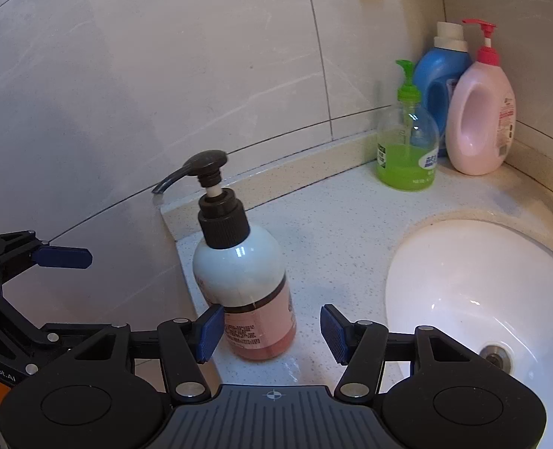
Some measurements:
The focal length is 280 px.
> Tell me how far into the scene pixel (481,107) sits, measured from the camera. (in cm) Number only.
28.0
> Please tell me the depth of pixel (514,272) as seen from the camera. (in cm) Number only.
27.6
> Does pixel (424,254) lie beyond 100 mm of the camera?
yep
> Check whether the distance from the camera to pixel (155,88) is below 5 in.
nope
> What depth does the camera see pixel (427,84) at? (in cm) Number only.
32.9
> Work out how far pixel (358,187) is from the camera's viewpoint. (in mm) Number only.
365
